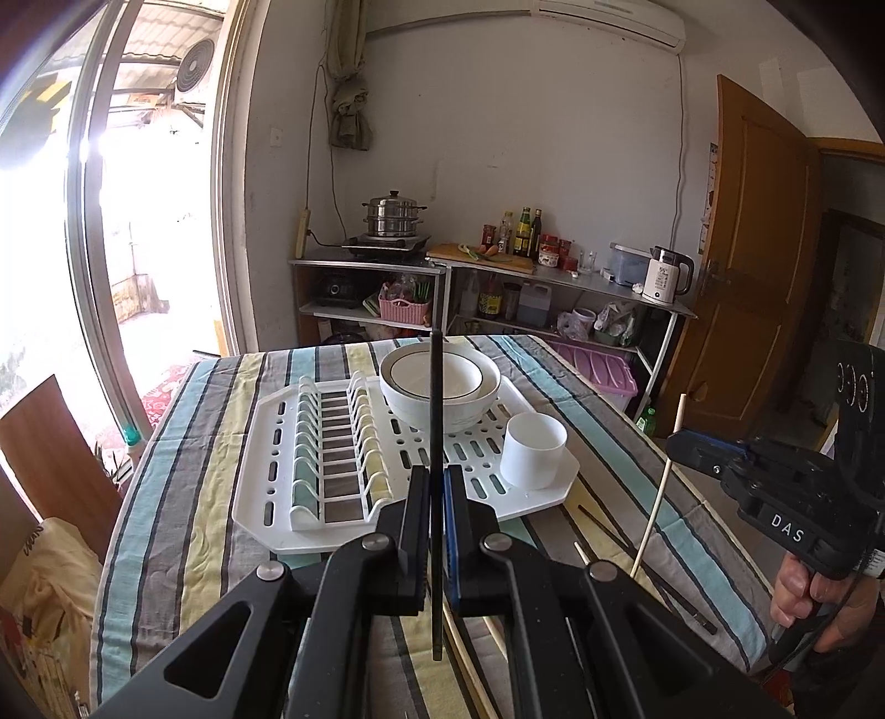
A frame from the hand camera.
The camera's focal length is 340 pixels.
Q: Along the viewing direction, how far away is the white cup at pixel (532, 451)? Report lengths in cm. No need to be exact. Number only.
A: 33
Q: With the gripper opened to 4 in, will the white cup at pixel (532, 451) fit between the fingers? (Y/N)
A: Y
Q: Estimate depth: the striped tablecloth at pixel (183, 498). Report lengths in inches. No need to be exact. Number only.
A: 12
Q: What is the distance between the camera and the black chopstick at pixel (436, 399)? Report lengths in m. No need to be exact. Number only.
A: 0.13
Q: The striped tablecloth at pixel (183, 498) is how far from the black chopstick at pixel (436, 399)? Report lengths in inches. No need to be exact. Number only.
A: 14
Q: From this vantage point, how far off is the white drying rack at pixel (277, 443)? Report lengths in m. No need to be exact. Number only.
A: 0.40
